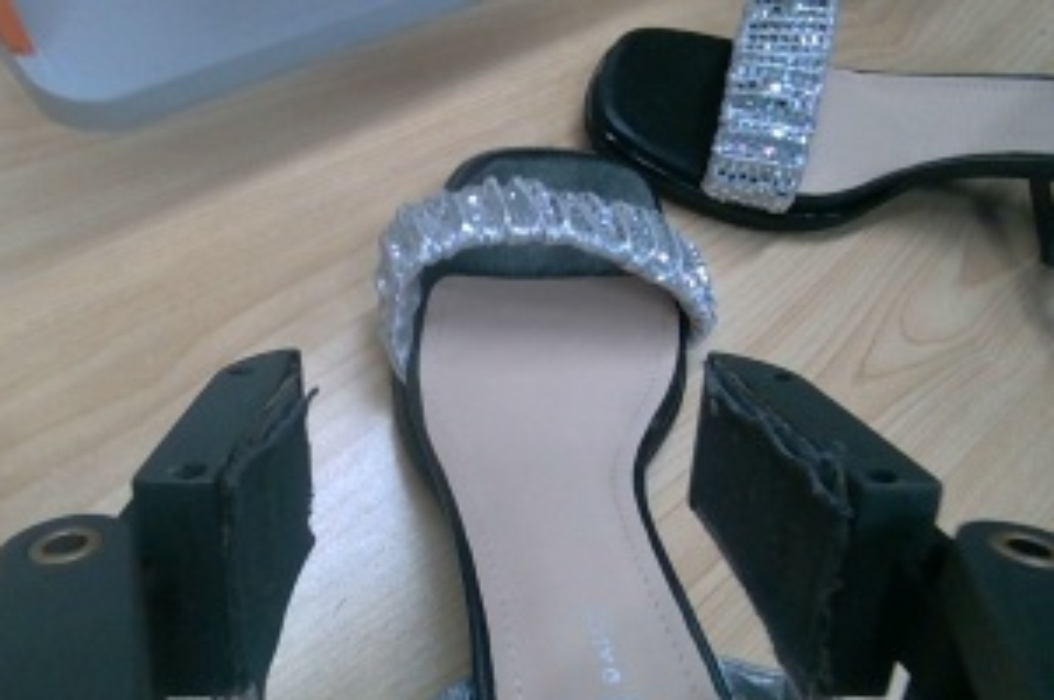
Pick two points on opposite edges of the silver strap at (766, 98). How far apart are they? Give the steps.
Actual size ≈ 2.9 cm
Endpoints: (727, 90), (816, 109)
Size in the image = √((816 - 727)² + (109 - 90)²) = 91 px
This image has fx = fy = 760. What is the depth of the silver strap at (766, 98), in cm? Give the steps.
Depth = focal length × actual size / size in the image = 760 × 2.9 / 91 = 24.2 cm
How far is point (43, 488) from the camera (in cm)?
19.0
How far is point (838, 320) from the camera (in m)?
0.261
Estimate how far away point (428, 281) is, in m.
0.224
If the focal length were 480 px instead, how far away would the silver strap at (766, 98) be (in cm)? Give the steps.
Depth = focal length × actual size / size in the image = 480 × 2.9 / 91 = 15.3 cm
